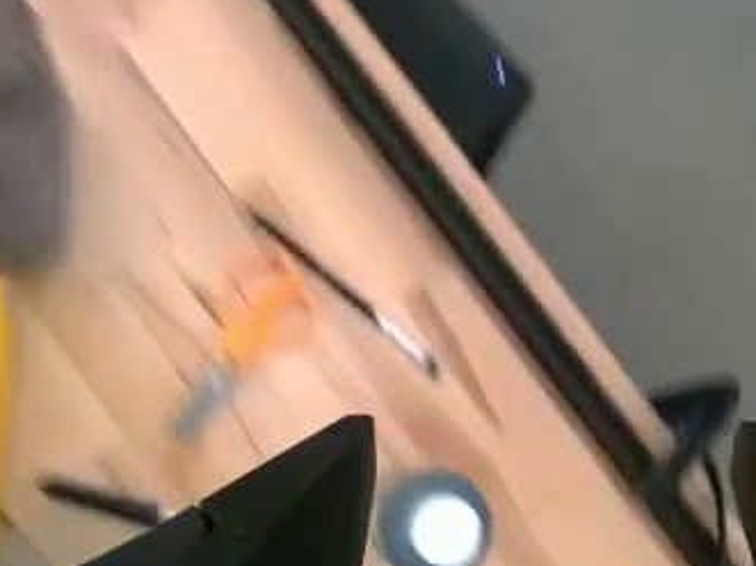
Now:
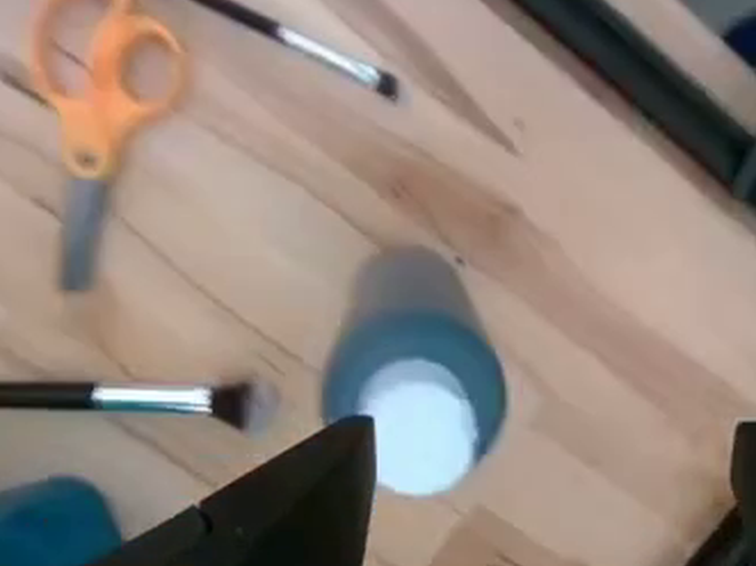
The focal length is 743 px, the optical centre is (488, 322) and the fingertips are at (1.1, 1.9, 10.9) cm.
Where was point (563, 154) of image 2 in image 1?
[531, 439]
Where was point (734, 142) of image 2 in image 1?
[642, 460]
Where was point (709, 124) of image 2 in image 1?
[629, 446]
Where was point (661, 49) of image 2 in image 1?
[610, 394]
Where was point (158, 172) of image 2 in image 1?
[270, 380]
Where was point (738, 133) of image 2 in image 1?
[646, 455]
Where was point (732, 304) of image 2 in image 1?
out of view
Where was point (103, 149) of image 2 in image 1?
[241, 355]
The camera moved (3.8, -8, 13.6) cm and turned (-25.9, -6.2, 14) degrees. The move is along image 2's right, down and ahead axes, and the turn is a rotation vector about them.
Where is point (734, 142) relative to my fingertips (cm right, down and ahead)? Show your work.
Same point in image 1: (642, 460)
Lens distortion: small
Corrected for the turn = (642, 460) rotated by (25.9, 6.2, -14) degrees = (723, 64)
Shift in y = 64 - 142 = -78 px
Pixels from centre = 64 - 322 = -258 px
Depth = (focal length * move down - pixels from centre * move ahead) / shift = (743 * (-8) - (-258) * 13.6) / (-78) = (-5944 - (-3508.8)) / (-78) = -2435.2 / (-78) = 31.2 cm
Right of the camera = (x - centre x) * depth / focal length = (734 - 488) * 31.2 / 743 = 10.3 cm
Down from the camera = (y - centre y) * depth / focal length = (142 - 322) * 31.2 / 743 = -7.6 cm
From the fingertips = (right, down, depth) - fingertips = (10.3, -7.6, 31.2) - (1.1, 1.9, 10.9) = (9.2, -9.5, 20.3) cm
Is that point where the fingertips would close? no
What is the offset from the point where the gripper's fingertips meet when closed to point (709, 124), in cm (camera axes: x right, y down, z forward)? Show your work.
Same point in image 1: (629, 446)
Lens distortion: small
Corrected for the turn = (629, 446) rotated by (25.9, 6.2, -14) degrees = (707, 53)
Shift in y = 53 - 124 = -71 px
Pixels from centre = 53 - 322 = -269 px
Depth = (focal length * move down - pixels from centre * move ahead) / shift = (743 * (-8) - (-269) * 13.6) / (-71) = (-5944 - (-3658.4)) / (-71) = -2285.6 / (-71) = 32.2 cm
Right of the camera = (x - centre x) * depth / focal length = (709 - 488) * 32.2 / 743 = 9.6 cm
Down from the camera = (y - centre y) * depth / focal length = (124 - 322) * 32.2 / 743 = -8.6 cm
From the fingertips = (right, down, depth) - fingertips = (9.6, -8.6, 32.2) - (1.1, 1.9, 10.9) = (8.5, -10.5, 21.3) cm
Is that point where the fingertips would close? no
